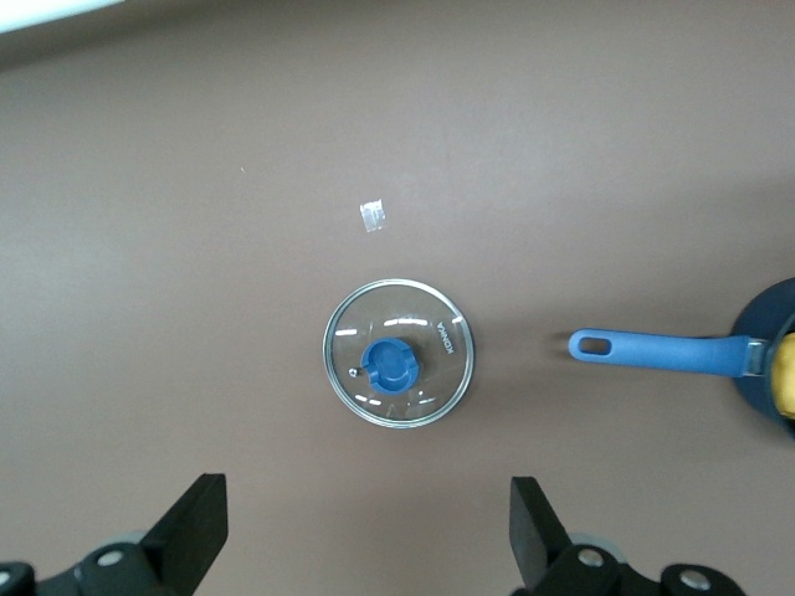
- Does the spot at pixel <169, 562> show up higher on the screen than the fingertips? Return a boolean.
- False.
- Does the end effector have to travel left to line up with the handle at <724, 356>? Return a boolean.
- False
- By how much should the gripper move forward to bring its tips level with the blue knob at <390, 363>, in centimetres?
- Approx. 33.3 cm.
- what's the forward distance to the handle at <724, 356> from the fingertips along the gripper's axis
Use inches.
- Approx. 9.9 in.
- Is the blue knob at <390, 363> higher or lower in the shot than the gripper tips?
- Higher.
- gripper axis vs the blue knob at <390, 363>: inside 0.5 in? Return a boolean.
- False
